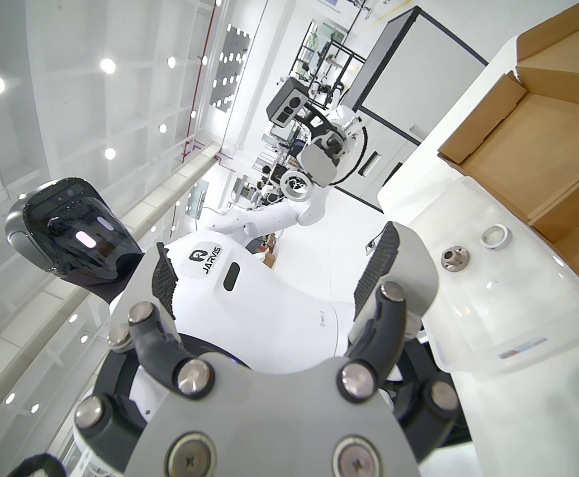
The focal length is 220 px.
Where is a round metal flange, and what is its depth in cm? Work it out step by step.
Pixel: (455, 257)
Edge pixels: (455, 245), (455, 271)
Span in pixels = 271 - 245 = 26 px
Real span ≈ 5.4 cm
Distance = focal length * real span / span in pixels = 220 * 5.4 / 26 = 45.7 cm
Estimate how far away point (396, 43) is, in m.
0.725
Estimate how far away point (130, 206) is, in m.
4.576
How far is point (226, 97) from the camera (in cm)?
551.5
